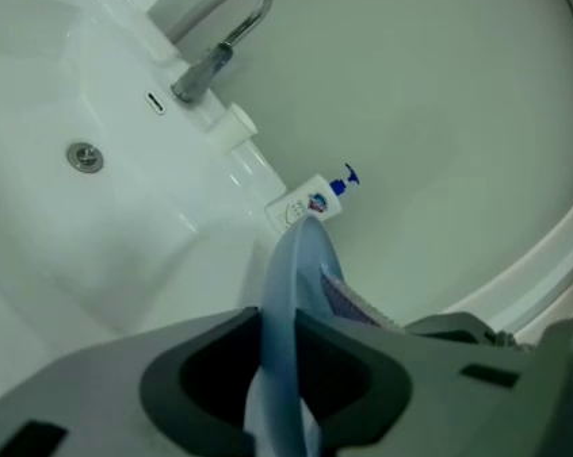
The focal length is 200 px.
The spot at (165, 57) appears at a camera distance of 29.4 cm.
From where the picture was taken, the spot at (365, 100) is about 48.5 cm away.
In terms of distance to the camera, between the spot at (206, 239) and the spot at (141, 325) the larger belongs to the spot at (206, 239).
The photo places the spot at (193, 225) at a depth of 36.0 cm.
From the lens, the spot at (230, 195) is about 38.0 cm away.
